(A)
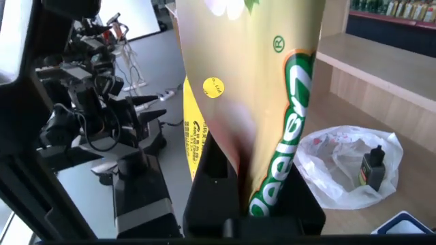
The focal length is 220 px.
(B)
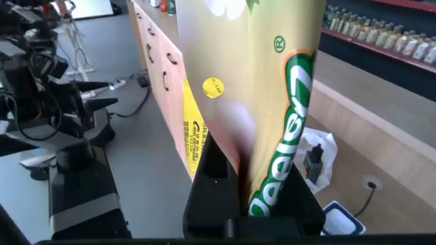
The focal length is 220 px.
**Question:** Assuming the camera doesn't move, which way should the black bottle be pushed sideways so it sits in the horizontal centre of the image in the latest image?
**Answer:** Left.

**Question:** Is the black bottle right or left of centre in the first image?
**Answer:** Right.

